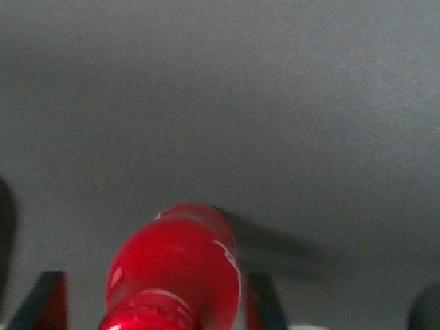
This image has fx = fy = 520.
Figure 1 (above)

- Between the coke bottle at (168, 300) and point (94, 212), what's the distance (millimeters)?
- 184mm.
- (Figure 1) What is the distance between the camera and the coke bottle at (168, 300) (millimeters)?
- 135mm.
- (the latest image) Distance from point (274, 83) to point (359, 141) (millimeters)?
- 61mm.
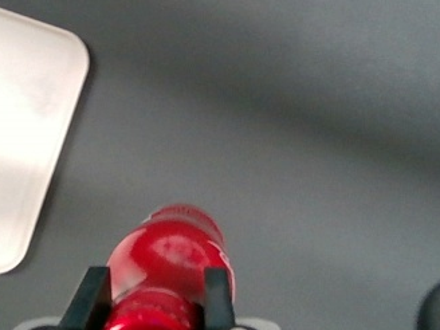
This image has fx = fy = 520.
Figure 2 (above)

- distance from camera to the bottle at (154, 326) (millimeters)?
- 124mm.
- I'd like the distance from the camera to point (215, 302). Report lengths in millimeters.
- 129mm.
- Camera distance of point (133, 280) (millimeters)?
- 158mm.
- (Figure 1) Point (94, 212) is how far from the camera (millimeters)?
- 308mm.
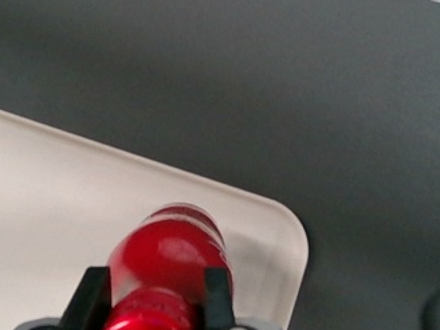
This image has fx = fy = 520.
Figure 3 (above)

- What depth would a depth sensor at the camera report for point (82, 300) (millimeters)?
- 133mm.
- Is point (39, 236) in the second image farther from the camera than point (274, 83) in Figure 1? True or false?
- True.
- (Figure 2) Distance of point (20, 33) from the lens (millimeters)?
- 525mm.
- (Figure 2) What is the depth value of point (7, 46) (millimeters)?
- 525mm.
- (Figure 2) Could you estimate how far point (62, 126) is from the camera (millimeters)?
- 539mm.
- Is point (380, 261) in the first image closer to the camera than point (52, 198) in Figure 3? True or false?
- True.
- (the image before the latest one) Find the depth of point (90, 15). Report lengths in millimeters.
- 530mm.
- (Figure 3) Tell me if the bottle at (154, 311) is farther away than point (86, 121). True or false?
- False.
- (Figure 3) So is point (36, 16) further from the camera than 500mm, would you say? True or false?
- False.
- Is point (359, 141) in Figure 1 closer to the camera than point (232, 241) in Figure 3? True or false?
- True.
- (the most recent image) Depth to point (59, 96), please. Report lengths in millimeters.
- 389mm.
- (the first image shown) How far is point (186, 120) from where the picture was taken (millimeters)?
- 309mm.
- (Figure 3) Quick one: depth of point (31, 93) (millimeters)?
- 389mm.
